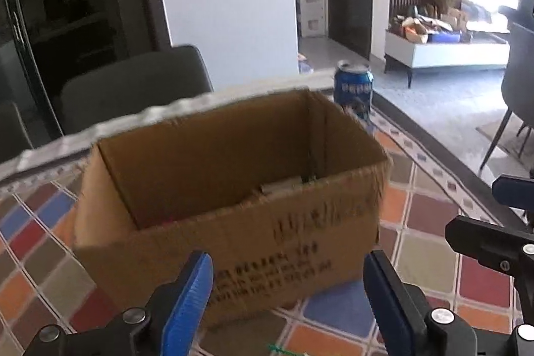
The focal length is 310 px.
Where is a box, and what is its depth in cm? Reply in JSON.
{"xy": [166, 190], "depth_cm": 32.1}
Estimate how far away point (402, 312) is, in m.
0.078
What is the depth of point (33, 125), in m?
1.252
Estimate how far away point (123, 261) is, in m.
0.174
